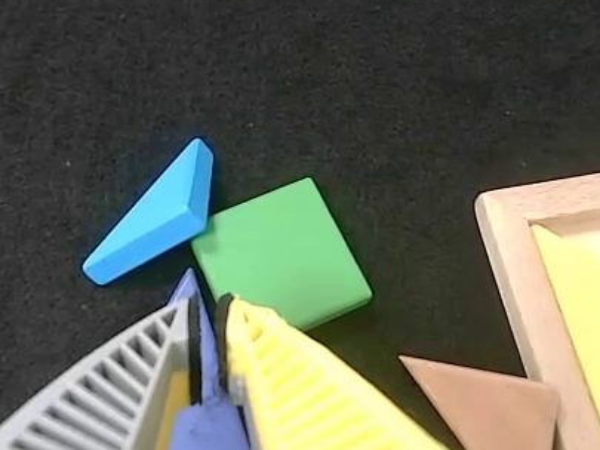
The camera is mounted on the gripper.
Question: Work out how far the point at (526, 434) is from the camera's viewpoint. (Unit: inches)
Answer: Depth: 6.4 inches.

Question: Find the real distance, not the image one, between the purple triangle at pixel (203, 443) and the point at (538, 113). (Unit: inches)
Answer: About 5.2 inches.

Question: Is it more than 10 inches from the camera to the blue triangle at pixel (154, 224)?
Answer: no

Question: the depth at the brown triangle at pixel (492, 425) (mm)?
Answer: 162 millimetres or so.

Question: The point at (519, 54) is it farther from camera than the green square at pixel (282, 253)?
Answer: yes

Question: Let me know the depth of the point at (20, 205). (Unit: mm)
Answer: Its depth is about 177 millimetres.

